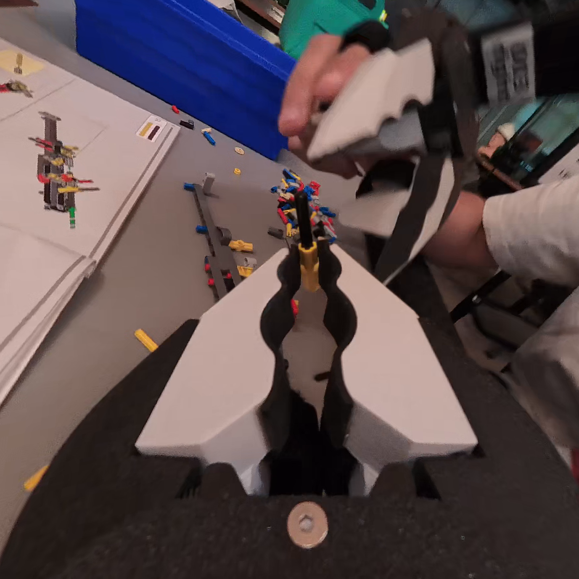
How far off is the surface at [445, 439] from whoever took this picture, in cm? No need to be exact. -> 6 cm
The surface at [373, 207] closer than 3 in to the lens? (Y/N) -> N
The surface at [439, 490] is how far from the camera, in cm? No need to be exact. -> 6 cm
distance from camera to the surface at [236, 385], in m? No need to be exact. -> 0.08 m
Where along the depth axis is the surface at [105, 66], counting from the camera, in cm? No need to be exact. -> 44 cm
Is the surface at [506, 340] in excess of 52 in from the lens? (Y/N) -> N
